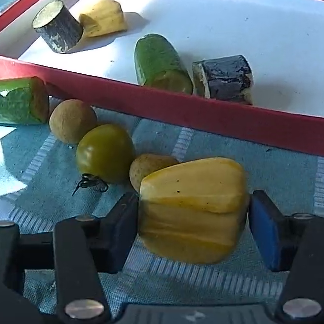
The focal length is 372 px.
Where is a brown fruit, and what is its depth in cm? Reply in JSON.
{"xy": [72, 121], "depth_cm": 22.5}
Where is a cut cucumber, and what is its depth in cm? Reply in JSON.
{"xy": [9, 101], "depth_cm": 23.2}
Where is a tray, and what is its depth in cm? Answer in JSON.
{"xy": [247, 124], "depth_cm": 22.4}
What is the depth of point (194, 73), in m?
0.247
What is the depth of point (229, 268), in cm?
17.6
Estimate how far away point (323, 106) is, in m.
0.257
